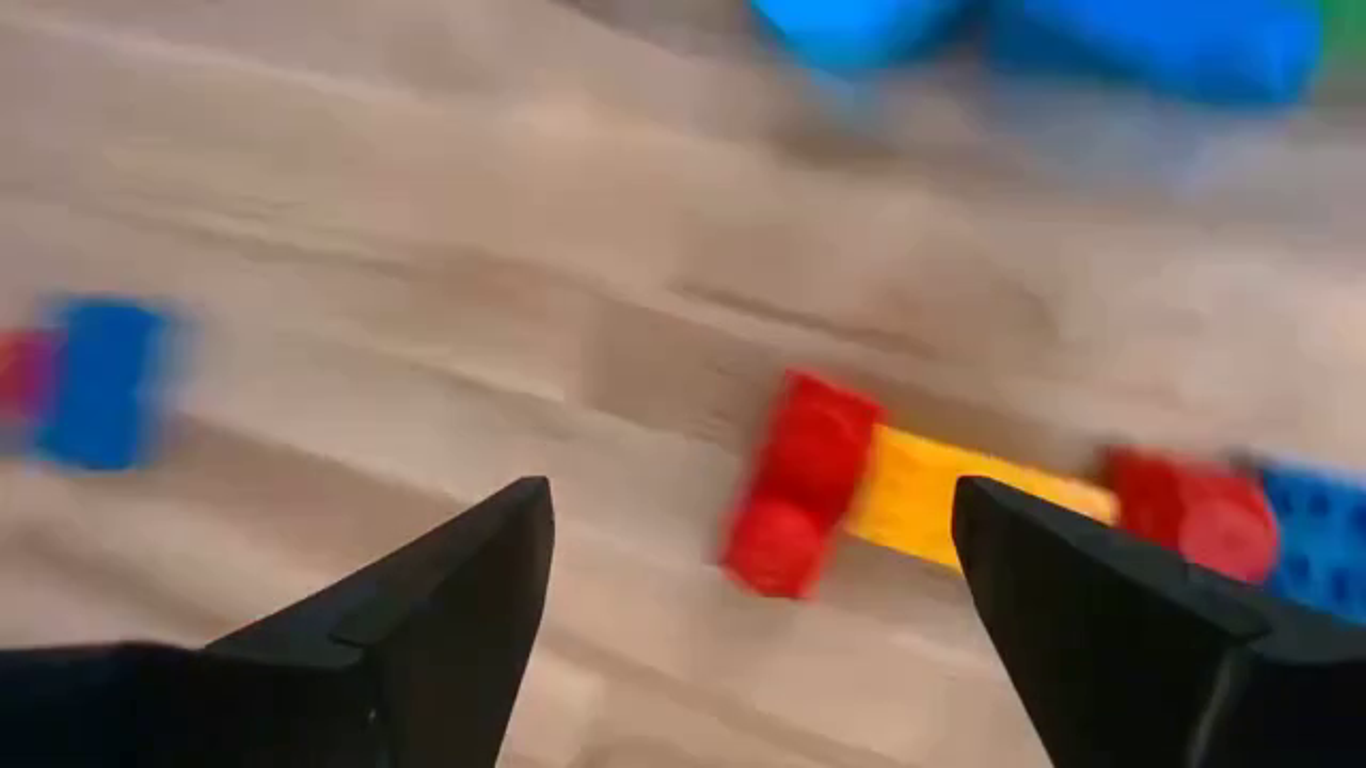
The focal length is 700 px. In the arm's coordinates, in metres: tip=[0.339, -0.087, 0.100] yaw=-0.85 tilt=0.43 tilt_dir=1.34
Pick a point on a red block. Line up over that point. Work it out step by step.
Red block: pixel (814, 457)
Spot straight below the gripper: (816, 450)
Gap right in the picture ≈ -0.001 m
Gap up in the picture ≈ -0.002 m
Picture right, in the arm's axes = (cos(yaw), sin(yaw)) = (cos(-0.85), sin(-0.85)) = (0.660, -0.751)
Picture up, in the arm's axes = (-sin(yaw), cos(yaw)) = (0.751, 0.660)
Move = gap right × picture right + gap up × picture up = -0.001 × (0.660, -0.751) + (-0.002) × (0.751, 0.660) = (-0.002, -0.001) m
Goal = tip + move = (0.339, -0.087) + (-0.002, -0.001) = (0.337, -0.088) m
Distance to move = √((-0.002)² + (-0.001)²) = 0.002 m
Lined up already (within 0.02 m)? 0.002 < 0.02, so yes
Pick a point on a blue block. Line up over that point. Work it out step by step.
Blue block: pixel (101, 414)
Spot straight below the gripper: (816, 450)
Gap right in the picture ≈ -0.282 m
Gap up in the picture ≈ 0.004 m
Picture right, in the arm's axes = (cos(yaw), sin(yaw)) = (cos(-0.85), sin(-0.85)) = (0.660, -0.751)
Picture up, in the arm's axes = (-sin(yaw), cos(yaw)) = (0.751, 0.660)
Move = gap right × picture right + gap up × picture up = -0.282 × (0.660, -0.751) + 0.004 × (0.751, 0.660) = (-0.183, 0.214) m
Goal = tip + move = (0.339, -0.087) + (-0.183, 0.214) = (0.156, 0.127) m
Distance to move = √((-0.183)² + 0.214²) = 0.282 m
Lined up already (within 0.02 m)? 0.282 ≥ 0.02, so no
